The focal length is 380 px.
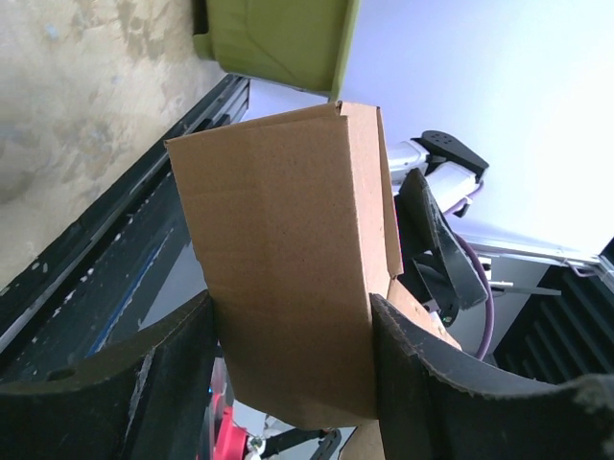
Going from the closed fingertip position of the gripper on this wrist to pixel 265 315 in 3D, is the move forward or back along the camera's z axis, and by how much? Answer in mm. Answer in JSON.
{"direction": "back", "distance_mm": 31}

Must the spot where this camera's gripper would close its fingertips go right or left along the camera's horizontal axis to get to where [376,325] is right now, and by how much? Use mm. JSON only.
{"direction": "right", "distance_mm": 27}

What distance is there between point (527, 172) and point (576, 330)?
225.8 cm

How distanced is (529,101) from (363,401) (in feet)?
2.648

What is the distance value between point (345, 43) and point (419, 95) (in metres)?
0.435

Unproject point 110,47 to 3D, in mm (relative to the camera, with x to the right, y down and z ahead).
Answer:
(-136, -125, 249)

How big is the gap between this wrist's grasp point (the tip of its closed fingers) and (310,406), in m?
0.042

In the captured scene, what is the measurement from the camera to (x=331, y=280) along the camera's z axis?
10.7 centimetres

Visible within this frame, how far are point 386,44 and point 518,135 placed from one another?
338 mm

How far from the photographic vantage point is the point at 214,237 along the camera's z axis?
4.54 inches

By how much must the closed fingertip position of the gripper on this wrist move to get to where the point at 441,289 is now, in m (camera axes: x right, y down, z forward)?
(0.118, 0.024, 0.170)

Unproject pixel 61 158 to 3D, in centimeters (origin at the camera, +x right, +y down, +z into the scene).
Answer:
(-14.8, -4.4, 21.7)

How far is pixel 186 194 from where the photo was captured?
0.114 metres

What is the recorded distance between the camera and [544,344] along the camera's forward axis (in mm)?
2778

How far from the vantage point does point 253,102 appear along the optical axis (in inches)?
31.37

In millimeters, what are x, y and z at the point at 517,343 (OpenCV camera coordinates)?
(1717, 929, 3113)

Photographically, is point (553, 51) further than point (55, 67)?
Yes

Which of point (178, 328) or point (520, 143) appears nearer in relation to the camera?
point (178, 328)

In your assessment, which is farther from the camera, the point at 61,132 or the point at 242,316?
the point at 61,132

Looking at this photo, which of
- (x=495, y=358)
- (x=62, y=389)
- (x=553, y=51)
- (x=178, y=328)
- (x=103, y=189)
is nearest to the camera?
(x=62, y=389)

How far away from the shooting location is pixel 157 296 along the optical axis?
1.323 ft

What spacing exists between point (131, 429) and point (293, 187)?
0.213 ft

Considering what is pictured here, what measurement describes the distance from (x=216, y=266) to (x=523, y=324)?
3.485m

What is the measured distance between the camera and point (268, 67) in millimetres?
408

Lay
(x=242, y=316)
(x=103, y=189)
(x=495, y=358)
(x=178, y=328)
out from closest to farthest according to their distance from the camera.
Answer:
(x=178, y=328), (x=242, y=316), (x=103, y=189), (x=495, y=358)

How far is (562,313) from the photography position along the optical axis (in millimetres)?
2658

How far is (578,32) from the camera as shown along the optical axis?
0.663m
